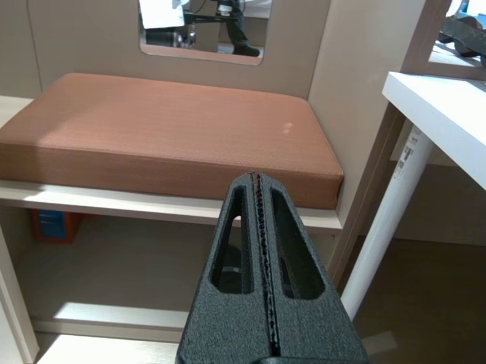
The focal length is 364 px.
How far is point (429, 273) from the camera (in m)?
1.199
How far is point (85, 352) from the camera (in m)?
0.880
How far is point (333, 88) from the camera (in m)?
0.819
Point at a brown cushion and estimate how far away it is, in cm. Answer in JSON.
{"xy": [162, 129], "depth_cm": 76.1}
